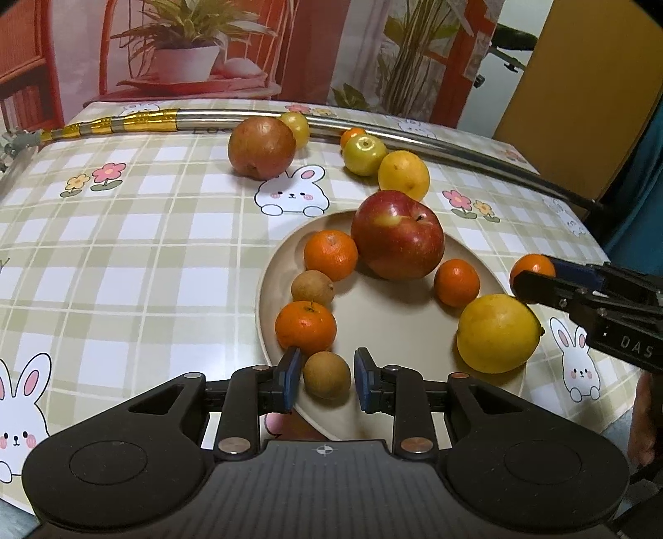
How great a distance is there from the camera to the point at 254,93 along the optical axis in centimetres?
59.2

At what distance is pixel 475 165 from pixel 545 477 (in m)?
0.466

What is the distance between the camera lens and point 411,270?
0.671 ft

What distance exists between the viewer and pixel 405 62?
585 millimetres

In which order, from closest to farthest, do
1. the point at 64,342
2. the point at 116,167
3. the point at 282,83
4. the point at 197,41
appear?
1. the point at 64,342
2. the point at 116,167
3. the point at 197,41
4. the point at 282,83

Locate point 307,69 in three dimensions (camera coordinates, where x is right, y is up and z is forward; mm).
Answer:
(-38, 469, 573)

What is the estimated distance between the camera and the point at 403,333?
210 millimetres

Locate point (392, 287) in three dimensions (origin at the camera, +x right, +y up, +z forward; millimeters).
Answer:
(51, -6, 232)

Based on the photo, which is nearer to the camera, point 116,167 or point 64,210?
point 64,210

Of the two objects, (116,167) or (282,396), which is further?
(116,167)

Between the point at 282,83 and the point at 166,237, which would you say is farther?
the point at 282,83

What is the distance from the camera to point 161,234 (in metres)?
0.226

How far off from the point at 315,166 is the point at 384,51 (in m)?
0.482

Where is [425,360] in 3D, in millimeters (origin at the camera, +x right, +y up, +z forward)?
(69, -55, 200)

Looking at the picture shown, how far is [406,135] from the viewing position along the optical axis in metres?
0.379

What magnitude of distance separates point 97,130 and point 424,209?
416 millimetres

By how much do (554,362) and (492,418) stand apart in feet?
0.783

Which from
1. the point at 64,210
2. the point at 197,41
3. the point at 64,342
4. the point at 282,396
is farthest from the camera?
the point at 197,41

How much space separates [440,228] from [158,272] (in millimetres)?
207

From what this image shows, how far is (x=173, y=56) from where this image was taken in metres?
0.459

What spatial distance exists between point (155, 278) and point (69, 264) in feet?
0.281

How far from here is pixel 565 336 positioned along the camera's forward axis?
24.7cm

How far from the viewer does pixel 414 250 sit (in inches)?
7.68
